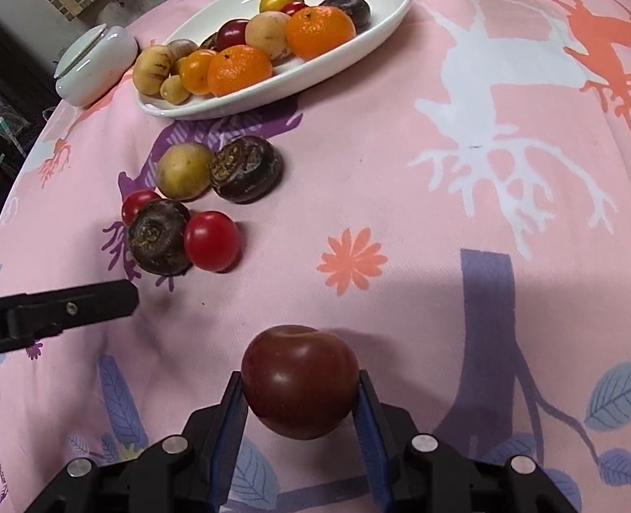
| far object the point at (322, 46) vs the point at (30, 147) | point at (30, 147) |
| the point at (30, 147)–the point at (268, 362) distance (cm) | 171.7 |
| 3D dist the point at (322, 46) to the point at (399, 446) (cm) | 21.8 |
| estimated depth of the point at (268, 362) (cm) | 9.6 |
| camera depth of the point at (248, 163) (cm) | 17.4 |
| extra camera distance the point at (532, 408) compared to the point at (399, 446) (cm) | 2.9 |
